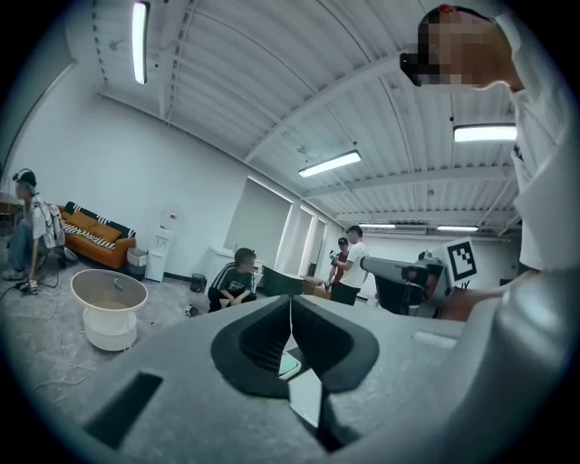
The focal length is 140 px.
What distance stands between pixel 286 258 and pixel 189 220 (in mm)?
2585

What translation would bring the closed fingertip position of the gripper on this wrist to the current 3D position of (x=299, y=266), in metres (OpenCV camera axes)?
(0.295, 1.255, 4.268)

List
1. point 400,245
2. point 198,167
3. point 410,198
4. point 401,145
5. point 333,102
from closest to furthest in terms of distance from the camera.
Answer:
point 333,102
point 401,145
point 198,167
point 410,198
point 400,245

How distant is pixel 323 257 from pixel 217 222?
3.891m

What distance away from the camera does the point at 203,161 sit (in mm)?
2374

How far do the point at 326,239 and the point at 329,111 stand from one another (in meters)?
4.250

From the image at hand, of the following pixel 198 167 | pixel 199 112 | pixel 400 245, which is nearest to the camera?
pixel 199 112

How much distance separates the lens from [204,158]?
2.377 meters

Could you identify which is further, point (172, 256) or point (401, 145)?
point (172, 256)

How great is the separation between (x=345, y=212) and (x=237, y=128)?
4.063m

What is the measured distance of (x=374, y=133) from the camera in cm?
152.9

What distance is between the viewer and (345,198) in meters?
3.679

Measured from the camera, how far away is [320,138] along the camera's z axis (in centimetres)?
194.4

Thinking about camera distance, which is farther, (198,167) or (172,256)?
(198,167)

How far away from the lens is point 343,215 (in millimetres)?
4692

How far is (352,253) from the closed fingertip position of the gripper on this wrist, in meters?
1.698

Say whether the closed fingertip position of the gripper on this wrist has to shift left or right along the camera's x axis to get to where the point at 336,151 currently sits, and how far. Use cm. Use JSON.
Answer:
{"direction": "right", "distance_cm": 79.6}

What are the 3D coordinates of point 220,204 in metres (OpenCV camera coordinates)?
(-1.471, -0.485, 2.680)

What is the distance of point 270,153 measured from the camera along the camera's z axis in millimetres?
2631

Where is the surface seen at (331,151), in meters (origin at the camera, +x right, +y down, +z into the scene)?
(0.718, -1.327, 2.165)

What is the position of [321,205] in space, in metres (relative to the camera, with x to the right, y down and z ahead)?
(1.031, -0.735, 4.445)

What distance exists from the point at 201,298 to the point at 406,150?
13.103 ft

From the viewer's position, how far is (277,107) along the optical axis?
5.085ft

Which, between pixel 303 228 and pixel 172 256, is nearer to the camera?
pixel 172 256

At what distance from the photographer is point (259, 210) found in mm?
3387

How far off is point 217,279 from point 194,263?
129.1cm

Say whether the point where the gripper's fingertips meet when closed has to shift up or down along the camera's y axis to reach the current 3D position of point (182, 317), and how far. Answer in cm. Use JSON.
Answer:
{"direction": "down", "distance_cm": 102.3}
